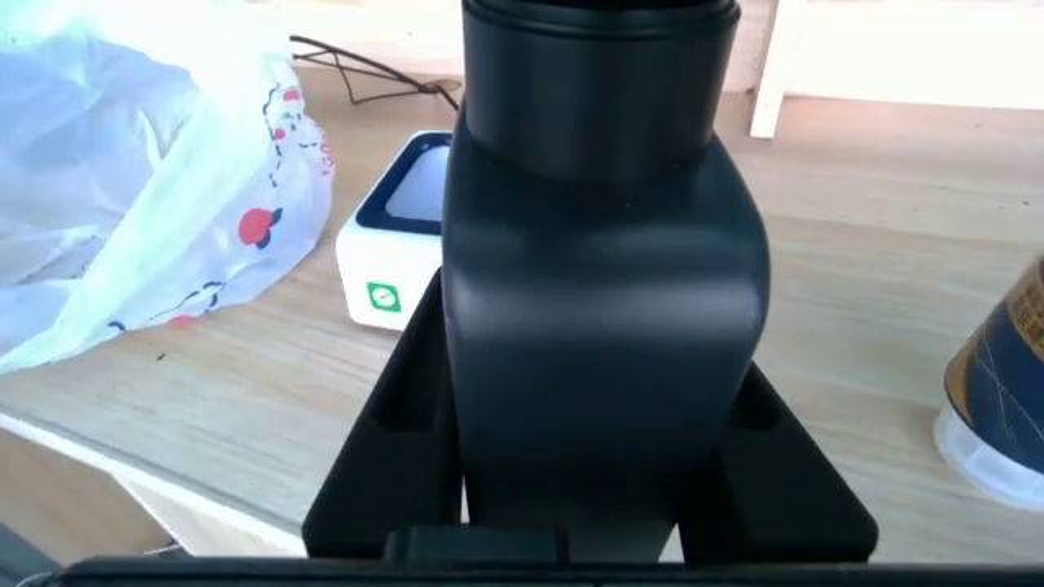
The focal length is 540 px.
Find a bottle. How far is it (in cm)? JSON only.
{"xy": [607, 245], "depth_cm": 5.8}
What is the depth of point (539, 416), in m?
0.070
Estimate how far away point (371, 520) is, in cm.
6.7
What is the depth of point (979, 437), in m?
0.188
